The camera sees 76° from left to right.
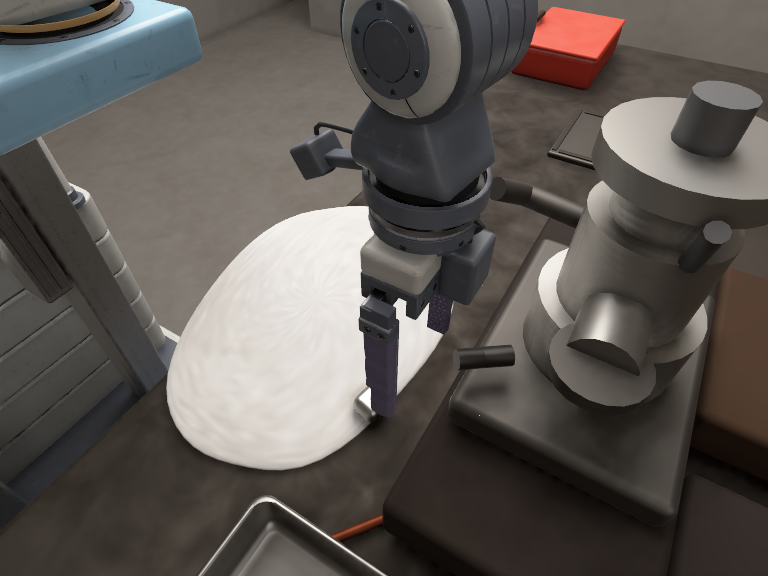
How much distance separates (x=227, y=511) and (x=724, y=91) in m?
0.431

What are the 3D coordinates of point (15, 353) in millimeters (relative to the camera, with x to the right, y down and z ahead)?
(-601, 107, 798)

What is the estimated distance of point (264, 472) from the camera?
413 mm

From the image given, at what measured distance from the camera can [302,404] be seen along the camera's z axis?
444 millimetres

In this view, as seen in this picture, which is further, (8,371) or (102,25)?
(8,371)

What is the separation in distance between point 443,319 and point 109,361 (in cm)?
83.6

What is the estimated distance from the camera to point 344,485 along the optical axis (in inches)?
15.96

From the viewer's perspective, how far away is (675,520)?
0.333m

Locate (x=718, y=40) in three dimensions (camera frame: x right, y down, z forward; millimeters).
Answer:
(1373, -1016, 2009)

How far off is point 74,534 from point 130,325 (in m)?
0.519

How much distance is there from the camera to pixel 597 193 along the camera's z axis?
0.315 meters

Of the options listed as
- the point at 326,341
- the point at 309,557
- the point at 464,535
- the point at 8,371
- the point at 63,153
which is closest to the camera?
the point at 464,535

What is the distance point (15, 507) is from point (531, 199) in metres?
0.915

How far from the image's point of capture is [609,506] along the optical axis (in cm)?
33.6

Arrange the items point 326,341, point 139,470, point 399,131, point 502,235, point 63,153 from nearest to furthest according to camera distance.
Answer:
1. point 399,131
2. point 139,470
3. point 326,341
4. point 502,235
5. point 63,153

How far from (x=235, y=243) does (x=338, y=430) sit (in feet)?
4.403

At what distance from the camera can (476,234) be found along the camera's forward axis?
28.3cm

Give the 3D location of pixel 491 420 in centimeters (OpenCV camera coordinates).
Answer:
(7.7, 9.5, 34.9)

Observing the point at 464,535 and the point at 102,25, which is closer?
the point at 464,535

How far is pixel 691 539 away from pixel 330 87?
2496 mm

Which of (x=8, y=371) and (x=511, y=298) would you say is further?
(x=8, y=371)

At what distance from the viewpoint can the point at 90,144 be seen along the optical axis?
6.866 ft

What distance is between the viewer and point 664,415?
35.1 cm
